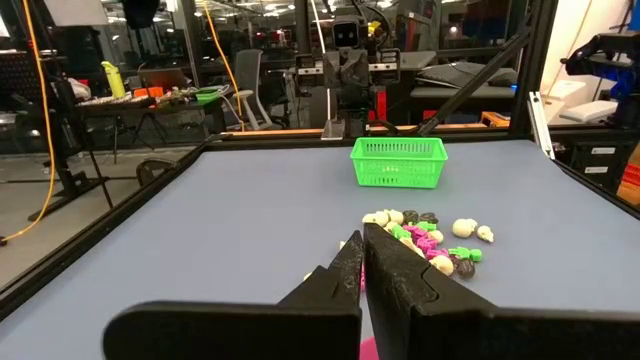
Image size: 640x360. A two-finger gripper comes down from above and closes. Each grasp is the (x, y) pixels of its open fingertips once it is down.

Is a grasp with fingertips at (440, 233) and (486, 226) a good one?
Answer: Yes

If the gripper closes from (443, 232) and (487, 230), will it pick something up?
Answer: No

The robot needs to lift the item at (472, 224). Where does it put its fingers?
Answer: [[448, 240], [480, 221]]

